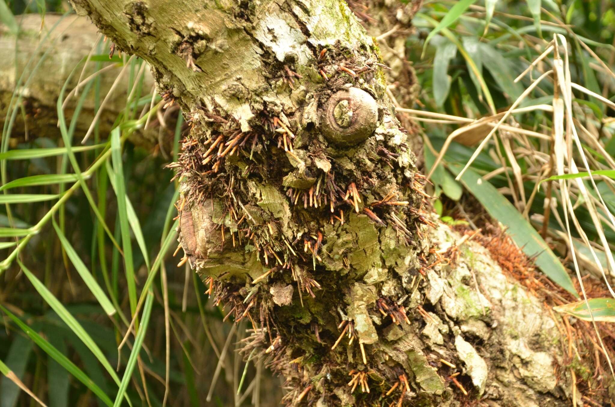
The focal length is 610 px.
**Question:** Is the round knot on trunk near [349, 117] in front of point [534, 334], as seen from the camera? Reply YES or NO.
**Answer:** YES.

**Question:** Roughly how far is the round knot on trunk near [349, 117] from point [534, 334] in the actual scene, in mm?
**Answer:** Looks like 377 millimeters.

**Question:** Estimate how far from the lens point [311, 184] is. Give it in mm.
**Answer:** 514 millimeters or so.

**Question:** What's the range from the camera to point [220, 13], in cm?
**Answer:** 48.4 centimeters.

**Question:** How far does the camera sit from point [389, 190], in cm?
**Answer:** Roughly 54.8 centimeters from the viewpoint.

